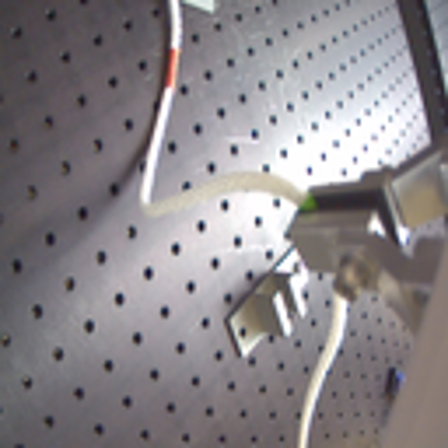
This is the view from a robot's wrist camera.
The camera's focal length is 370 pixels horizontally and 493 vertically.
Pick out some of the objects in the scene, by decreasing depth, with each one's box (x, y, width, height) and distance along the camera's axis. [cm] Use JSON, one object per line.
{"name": "small blue part", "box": [385, 368, 21, 31], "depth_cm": 42.8}
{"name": "metal bracket", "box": [228, 248, 80, 109], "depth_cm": 28.3}

